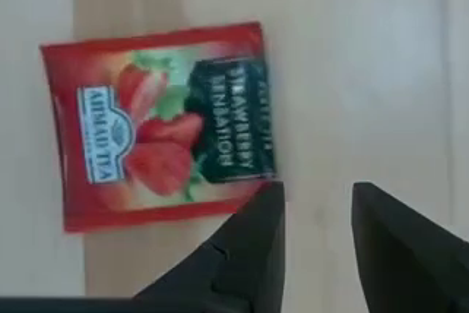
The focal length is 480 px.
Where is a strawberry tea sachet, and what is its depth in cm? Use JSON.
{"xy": [159, 97], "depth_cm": 16.4}
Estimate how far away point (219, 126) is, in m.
0.17
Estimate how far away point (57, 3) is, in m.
0.16
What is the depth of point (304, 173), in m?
0.17
